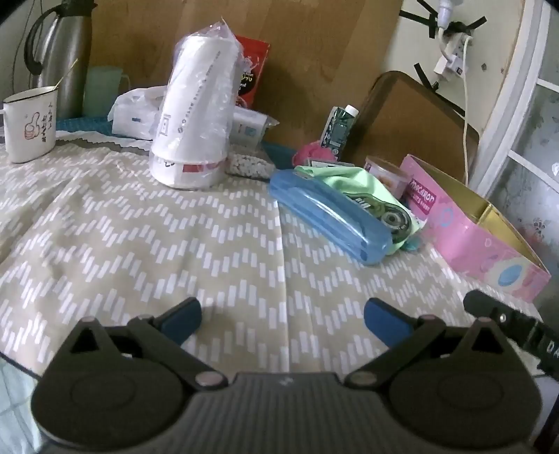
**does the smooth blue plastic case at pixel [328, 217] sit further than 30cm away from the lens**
No.

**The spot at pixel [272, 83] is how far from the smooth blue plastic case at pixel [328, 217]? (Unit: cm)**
38.1cm.

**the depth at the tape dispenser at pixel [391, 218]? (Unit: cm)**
27.0cm.

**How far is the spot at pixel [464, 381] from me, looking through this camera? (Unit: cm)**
4.9cm.

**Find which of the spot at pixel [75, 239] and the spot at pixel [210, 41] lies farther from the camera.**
The spot at pixel [210, 41].

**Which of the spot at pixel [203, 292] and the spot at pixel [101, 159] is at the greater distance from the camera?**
The spot at pixel [101, 159].

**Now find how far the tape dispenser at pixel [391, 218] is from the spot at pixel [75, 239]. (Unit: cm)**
29.9cm.

